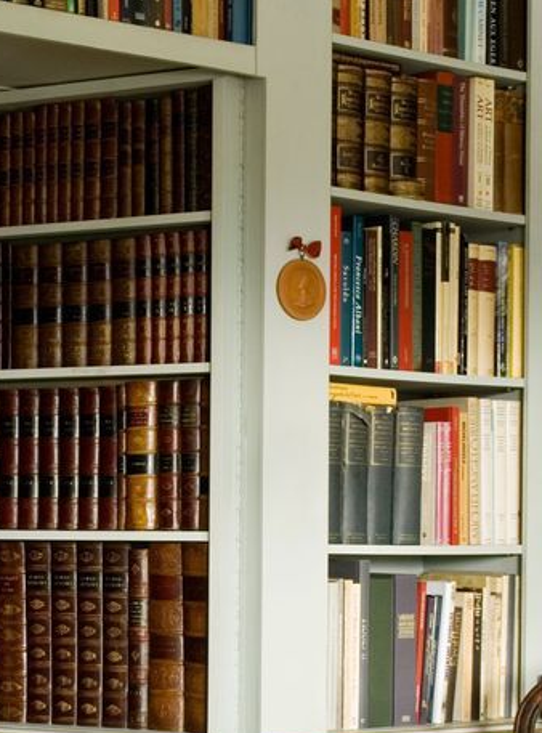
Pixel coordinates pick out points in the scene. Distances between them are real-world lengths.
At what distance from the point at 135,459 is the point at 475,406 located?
0.83m

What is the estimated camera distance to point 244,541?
134 inches

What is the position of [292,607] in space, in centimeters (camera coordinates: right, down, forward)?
(5, 50, 338)

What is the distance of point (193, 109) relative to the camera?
3487 mm

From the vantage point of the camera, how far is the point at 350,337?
359cm

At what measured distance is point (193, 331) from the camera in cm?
343

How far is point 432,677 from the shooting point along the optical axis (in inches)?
144

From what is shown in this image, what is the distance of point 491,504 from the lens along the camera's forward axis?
3.77 meters

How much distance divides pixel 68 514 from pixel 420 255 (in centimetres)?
98

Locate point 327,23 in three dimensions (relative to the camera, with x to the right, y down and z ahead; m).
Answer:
(0.12, -0.72, 3.55)

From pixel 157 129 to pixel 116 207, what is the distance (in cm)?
19

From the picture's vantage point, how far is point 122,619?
3394 mm

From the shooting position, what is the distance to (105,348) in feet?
11.3

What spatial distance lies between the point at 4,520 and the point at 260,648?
24.6 inches

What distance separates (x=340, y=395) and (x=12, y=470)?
2.42 ft

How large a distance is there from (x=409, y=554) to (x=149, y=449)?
661mm

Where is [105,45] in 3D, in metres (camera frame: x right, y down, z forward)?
(-0.33, -0.63, 3.26)

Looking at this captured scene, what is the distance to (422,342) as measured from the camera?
3.70m
